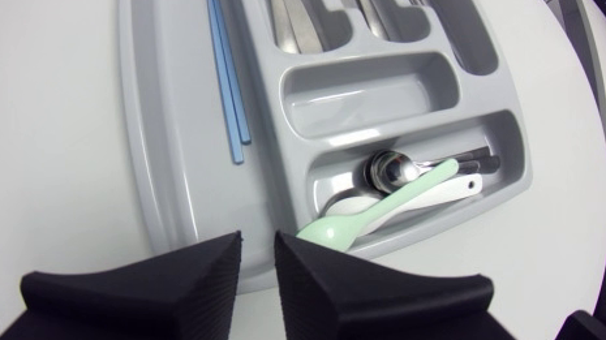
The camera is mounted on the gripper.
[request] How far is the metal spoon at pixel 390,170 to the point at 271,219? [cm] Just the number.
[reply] 8.5
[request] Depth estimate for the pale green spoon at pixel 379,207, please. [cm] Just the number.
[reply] 18.2
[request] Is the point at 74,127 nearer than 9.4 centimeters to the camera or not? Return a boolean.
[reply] false
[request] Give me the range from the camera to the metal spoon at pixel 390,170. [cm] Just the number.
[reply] 19.1
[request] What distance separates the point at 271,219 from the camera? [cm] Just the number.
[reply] 19.2
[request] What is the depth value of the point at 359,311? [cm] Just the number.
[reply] 4.0
